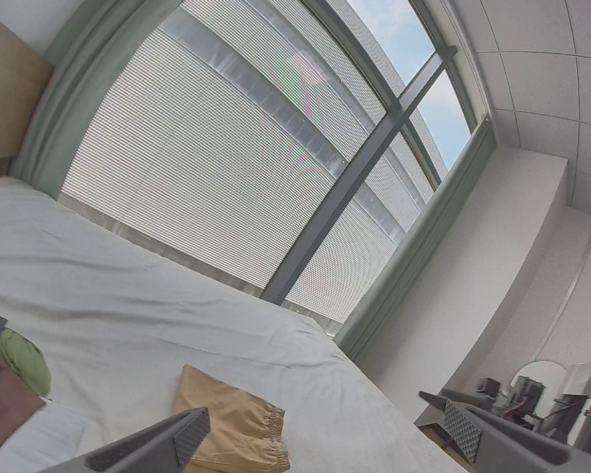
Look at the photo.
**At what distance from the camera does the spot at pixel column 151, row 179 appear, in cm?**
118.5 cm.

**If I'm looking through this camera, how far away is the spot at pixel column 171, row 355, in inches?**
22.2 in.

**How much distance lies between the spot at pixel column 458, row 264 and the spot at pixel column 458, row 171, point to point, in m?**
0.873 m.

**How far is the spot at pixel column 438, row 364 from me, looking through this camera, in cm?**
166.0 cm.

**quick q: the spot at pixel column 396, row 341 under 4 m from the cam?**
Yep.

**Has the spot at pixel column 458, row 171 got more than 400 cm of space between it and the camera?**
Nope.

